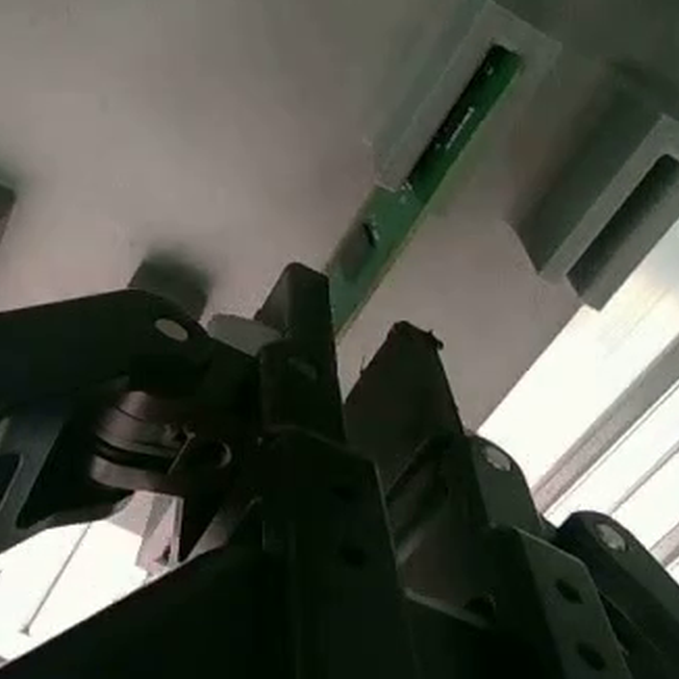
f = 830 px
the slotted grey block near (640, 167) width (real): 3.3 cm.
